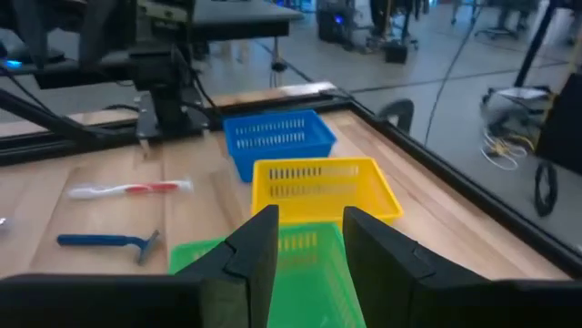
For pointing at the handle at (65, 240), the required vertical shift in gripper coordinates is down.
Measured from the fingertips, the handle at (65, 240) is 350 mm away.
